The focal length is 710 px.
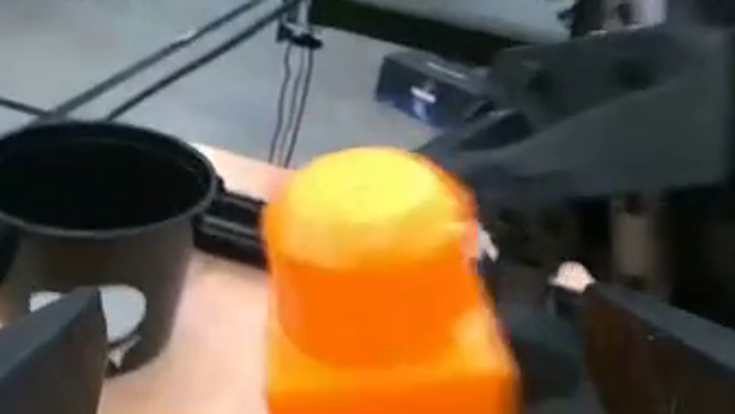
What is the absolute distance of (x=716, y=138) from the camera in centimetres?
13.2

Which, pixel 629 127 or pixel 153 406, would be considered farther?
pixel 153 406

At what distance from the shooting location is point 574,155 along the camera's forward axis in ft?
0.45

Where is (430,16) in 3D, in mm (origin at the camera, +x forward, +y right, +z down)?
(839, 72, -224)

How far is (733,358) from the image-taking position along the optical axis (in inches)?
3.31

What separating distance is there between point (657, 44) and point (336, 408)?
0.09m

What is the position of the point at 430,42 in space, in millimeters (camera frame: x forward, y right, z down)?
(861, 73, -198)

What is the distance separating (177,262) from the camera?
1.338ft

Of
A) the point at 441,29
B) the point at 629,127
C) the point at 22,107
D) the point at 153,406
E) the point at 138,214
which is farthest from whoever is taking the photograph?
the point at 22,107

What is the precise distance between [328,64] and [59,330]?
347.4 cm

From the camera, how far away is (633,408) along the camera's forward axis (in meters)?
0.10

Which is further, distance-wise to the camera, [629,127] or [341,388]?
[629,127]

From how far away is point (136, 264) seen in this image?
0.38 metres

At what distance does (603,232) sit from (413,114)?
9.919 ft

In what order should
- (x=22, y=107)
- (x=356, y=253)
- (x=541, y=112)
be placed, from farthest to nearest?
(x=22, y=107) → (x=541, y=112) → (x=356, y=253)

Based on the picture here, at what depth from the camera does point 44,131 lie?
0.43 metres

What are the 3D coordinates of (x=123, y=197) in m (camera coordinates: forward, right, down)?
(0.466, -0.167, -0.007)

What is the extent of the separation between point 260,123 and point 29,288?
2.42 metres

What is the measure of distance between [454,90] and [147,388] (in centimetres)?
281.4

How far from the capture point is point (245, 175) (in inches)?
26.25

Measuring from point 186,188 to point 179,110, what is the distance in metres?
2.37

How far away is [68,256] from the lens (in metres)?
0.36

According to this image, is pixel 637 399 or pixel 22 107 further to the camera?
pixel 22 107
